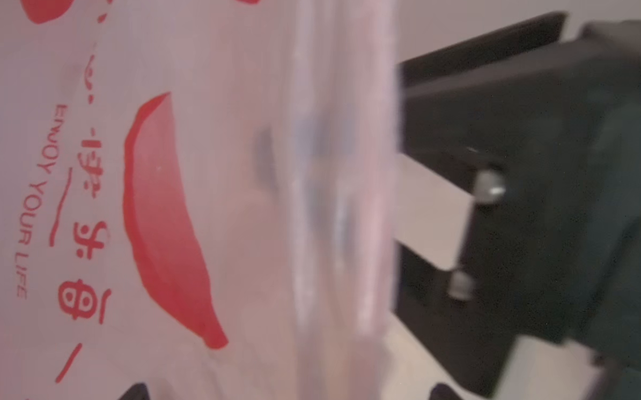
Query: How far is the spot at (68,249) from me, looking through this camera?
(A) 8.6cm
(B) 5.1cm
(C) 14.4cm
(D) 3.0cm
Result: (C) 14.4cm
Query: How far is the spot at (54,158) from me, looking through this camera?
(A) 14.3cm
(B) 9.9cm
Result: (A) 14.3cm
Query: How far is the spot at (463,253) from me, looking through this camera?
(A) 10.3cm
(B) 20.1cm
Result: (A) 10.3cm
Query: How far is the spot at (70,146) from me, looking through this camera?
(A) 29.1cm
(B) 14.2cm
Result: (B) 14.2cm
